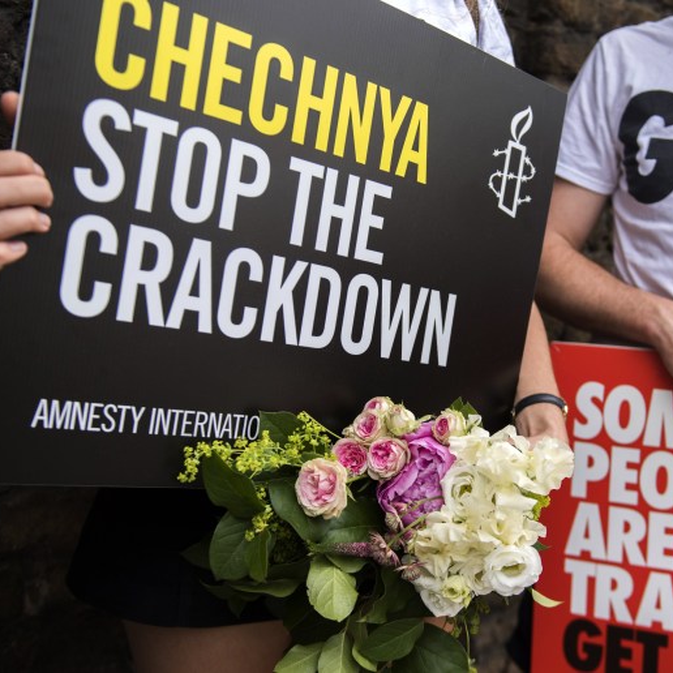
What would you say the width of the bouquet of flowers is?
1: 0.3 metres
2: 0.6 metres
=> 1
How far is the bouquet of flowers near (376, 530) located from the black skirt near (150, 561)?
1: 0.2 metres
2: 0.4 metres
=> 1
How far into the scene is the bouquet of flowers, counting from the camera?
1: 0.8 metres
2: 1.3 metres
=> 2
